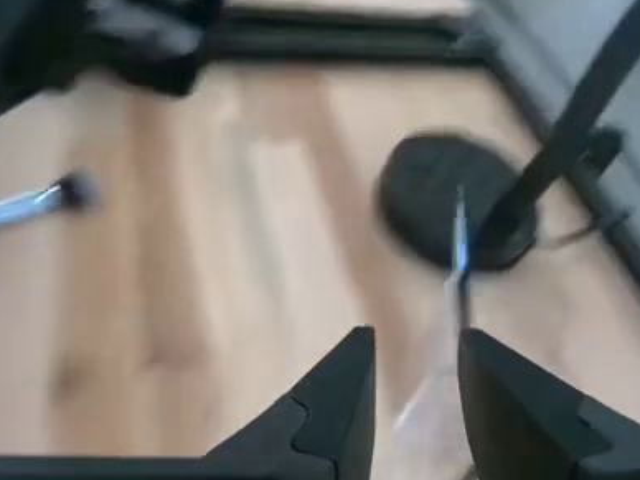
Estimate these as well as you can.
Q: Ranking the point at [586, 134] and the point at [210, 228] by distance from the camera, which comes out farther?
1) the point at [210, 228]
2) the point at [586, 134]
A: 1
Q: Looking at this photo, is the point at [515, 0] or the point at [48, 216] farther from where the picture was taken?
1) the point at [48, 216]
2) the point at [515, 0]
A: 2
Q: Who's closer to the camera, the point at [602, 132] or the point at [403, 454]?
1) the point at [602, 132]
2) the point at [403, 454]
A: 2
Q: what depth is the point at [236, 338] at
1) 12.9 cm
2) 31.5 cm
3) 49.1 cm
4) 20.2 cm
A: 2
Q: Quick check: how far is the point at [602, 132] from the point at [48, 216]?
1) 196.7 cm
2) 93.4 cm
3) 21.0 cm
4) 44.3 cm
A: 4
